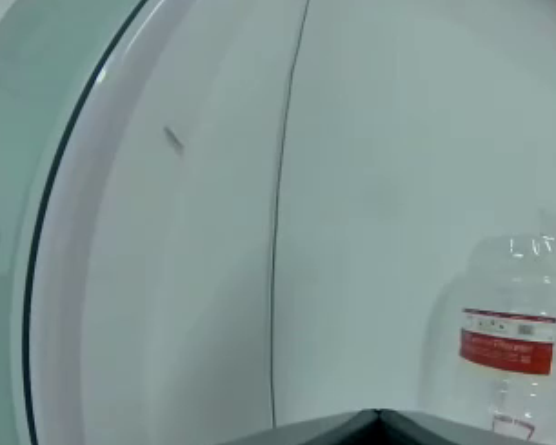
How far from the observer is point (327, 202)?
1.998ft

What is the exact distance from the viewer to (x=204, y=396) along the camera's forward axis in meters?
0.528

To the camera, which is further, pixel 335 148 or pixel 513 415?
pixel 335 148

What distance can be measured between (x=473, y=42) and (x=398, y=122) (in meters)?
0.504

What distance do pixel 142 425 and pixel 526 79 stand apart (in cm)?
150.7

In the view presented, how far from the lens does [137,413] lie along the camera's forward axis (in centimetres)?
51.4

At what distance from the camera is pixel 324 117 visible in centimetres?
66.8

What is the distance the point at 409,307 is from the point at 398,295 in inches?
1.56

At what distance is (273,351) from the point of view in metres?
0.538

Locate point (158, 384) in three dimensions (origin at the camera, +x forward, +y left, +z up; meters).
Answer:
(0.544, 0.277, -0.326)

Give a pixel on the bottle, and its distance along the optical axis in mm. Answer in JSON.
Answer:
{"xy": [516, 346], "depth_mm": 288}

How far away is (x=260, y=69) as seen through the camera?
0.722 m

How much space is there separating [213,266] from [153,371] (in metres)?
0.262

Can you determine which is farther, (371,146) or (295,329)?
(371,146)

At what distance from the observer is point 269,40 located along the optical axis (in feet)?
2.464

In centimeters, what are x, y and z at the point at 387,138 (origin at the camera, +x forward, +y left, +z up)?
(64.0, -25.6, 21.5)

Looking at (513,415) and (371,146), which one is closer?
(513,415)

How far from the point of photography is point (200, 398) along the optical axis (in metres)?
0.528
